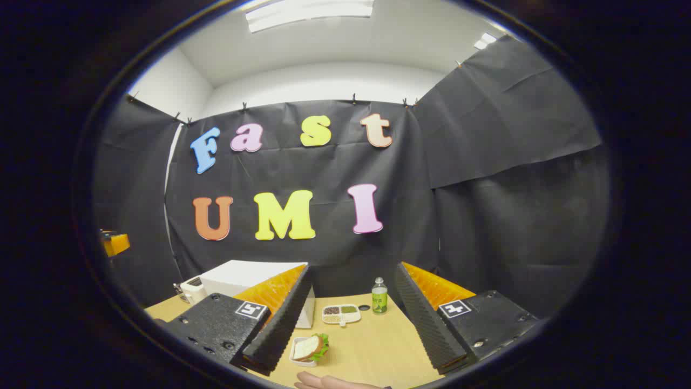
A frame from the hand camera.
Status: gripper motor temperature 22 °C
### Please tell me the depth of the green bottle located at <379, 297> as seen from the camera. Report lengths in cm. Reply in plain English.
The z-distance from the camera to the green bottle located at <379, 297> is 57.4 centimeters.

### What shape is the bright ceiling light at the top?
A long rectangle

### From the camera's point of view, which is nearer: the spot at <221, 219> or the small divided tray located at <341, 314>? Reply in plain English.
When the spot at <221, 219> and the small divided tray located at <341, 314> are compared by distance to the camera, the closer is the small divided tray located at <341, 314>.

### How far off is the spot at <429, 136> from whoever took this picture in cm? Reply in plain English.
Measured from the camera, the spot at <429, 136> is 94.1 centimeters away.

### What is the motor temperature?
22 °C

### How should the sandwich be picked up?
Gently, without squashing it

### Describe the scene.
Two gripper fingers with orange parts reach over a light wooden table holding a few items, and part of a person's hand shows at the bottom edge. Behind the table, black cloth covers the walls, with big colorful letters fixed to it.

